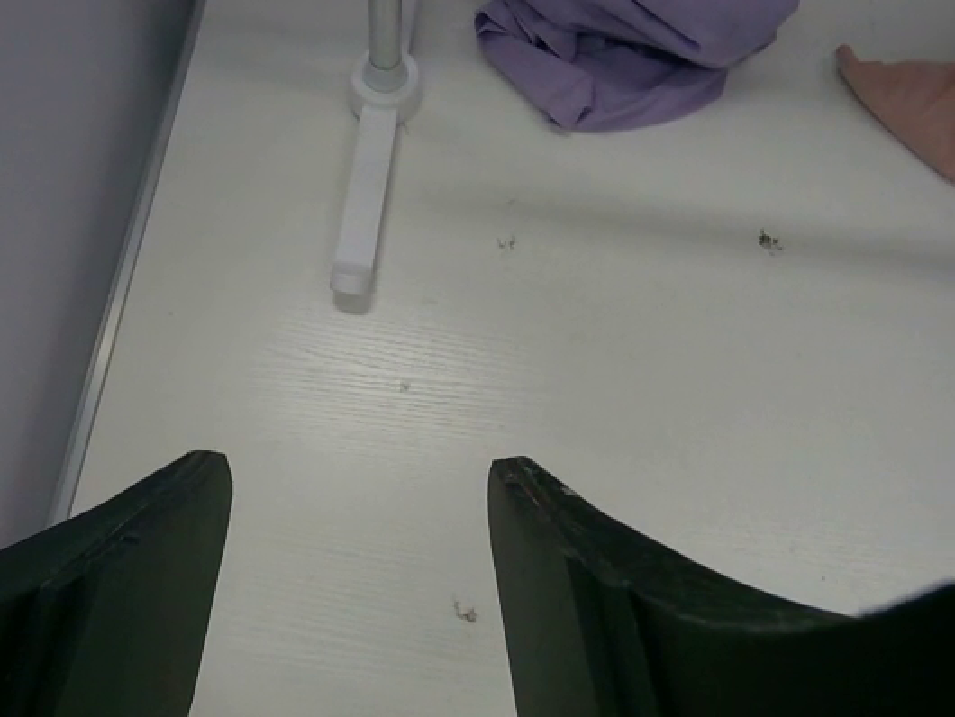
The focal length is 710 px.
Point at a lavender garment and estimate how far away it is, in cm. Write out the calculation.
Position in the image: (615, 36)
Edges: (480, 36), (773, 36)
Size in the image = 773 − 480 = 293 px
True size ≈ 22.0 cm
Distance from the camera = focal length × true size / size in the image = 710 × 22.0 / 293 = 53.3 cm
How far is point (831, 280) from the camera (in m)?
0.516
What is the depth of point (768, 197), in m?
0.537
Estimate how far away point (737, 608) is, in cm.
6.7
